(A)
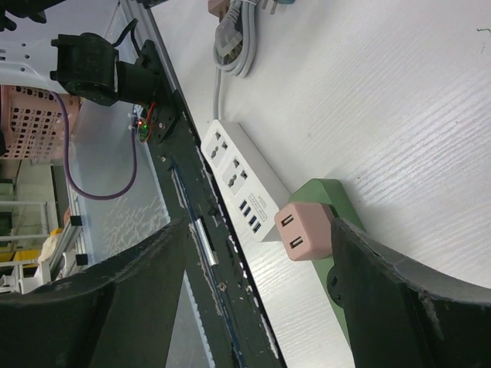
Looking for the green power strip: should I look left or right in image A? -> Right
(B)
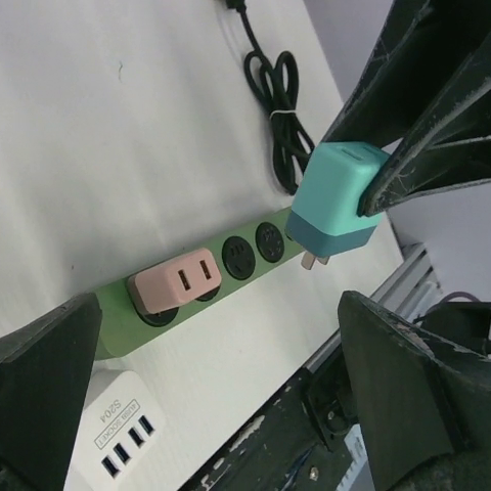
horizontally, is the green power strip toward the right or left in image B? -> Left
